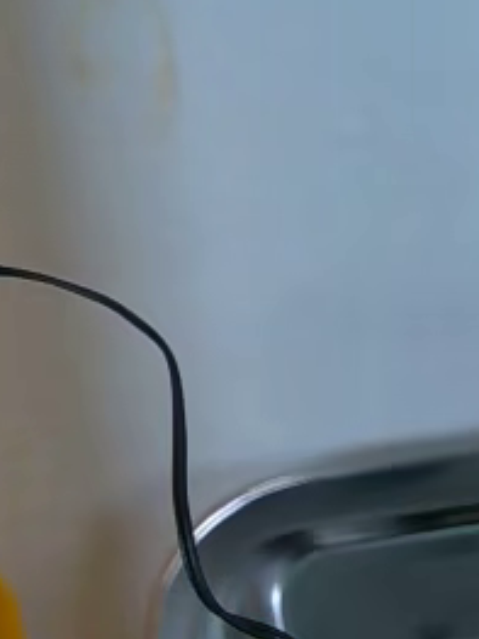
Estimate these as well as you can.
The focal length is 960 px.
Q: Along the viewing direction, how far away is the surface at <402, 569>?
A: around 22.7 cm
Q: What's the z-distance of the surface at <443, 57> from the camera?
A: around 21.2 cm
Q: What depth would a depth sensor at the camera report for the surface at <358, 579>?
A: around 22.8 cm
